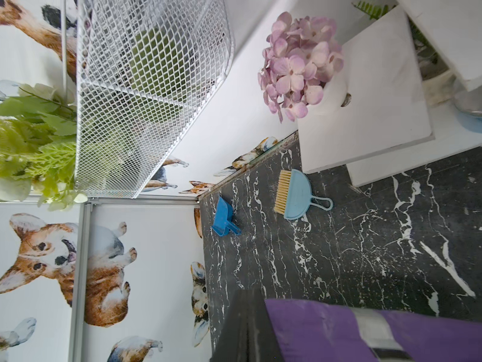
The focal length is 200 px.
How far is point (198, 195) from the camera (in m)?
0.956
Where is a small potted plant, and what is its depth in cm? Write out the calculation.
Location: (303, 57)
Edges: (261, 68), (343, 61)
Apparent size = sqrt((343 - 261)^2 + (68 - 61)^2) = 82 px
Real size: about 8.7 cm
Distance = focal length * real size / apparent size = 200 * 8.7 / 82 = 21.2 cm
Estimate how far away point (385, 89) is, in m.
0.233
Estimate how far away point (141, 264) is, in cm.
77.4
